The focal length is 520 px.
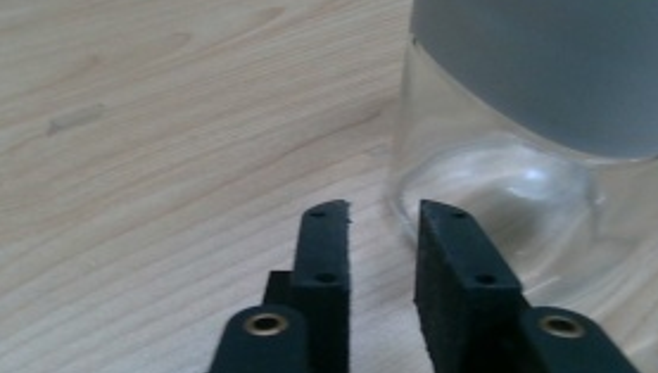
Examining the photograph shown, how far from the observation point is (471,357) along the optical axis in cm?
7.6

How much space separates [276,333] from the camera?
0.068m

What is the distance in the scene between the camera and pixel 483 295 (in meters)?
0.074

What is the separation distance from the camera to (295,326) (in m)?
0.070

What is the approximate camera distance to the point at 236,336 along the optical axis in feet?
0.221

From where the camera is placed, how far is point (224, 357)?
0.206 ft

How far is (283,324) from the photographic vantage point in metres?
0.070

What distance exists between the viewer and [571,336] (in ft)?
0.221
